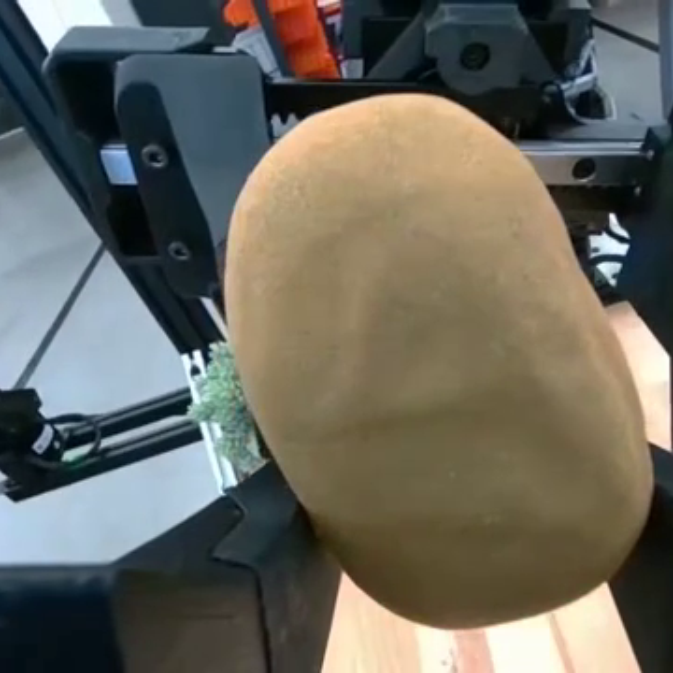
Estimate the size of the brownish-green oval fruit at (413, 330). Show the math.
Physical span ≈ 6.5 cm
Endpoints: (316, 117), (542, 610)
Apparent span = √((542 − 316)² + (610 − 117)²) = 542 px
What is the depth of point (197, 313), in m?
0.544
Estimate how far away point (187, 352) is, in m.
0.553
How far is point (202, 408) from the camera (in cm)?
49.5
